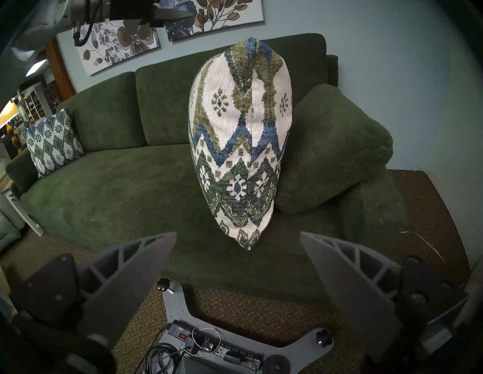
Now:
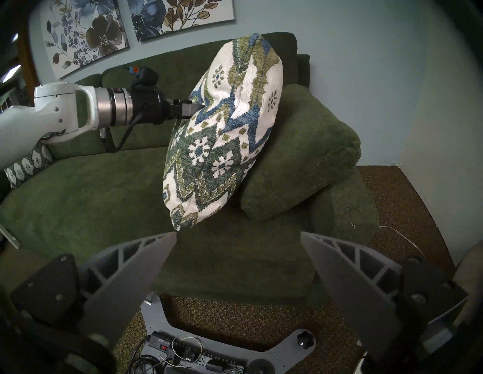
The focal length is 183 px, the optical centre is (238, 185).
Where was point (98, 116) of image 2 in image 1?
moved
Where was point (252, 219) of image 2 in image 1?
[281, 213]
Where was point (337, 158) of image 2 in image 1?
[370, 155]
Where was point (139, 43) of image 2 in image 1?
[170, 43]
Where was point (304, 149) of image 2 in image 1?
[338, 145]
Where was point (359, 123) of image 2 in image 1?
[387, 125]
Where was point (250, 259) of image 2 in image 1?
[278, 252]
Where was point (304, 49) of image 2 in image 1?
[333, 50]
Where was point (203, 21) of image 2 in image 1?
[233, 22]
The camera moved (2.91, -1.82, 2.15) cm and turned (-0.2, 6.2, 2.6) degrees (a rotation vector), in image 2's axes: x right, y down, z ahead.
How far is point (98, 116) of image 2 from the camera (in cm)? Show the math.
Match in image 1: it moved, so can't triangulate
Depth by eye ≈ 28.1 cm
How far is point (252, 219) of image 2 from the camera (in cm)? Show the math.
Match in image 1: (281, 213)
Lens distortion: small
Without the rotation = (281, 213) rotated by (0.2, -6.2, -2.6) degrees = (262, 210)
Disparity in x = 262 - 252 = 10 px
Pixels from centre = 262 - 238 = 24 px
Depth = (focal length × move right - pixels from centre × move ahead) / disparity = (183 × 2.91 - 24 × 2.15) / 10 = (532.53 - 51.6) / 10 = 480.93 / 10 = 48.1 cm
